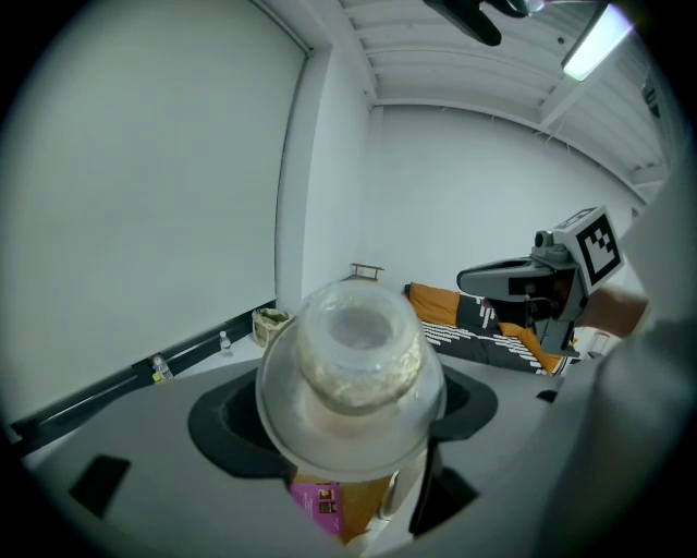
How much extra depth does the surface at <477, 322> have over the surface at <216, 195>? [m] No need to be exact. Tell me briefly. By about 0.9 m.
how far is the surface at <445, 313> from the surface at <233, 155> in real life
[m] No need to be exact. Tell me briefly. Best guess: 2.1 m.
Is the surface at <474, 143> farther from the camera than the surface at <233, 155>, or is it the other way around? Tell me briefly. Looks like the surface at <474, 143>.
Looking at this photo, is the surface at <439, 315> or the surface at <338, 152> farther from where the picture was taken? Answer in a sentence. The surface at <439, 315> is the more distant one.
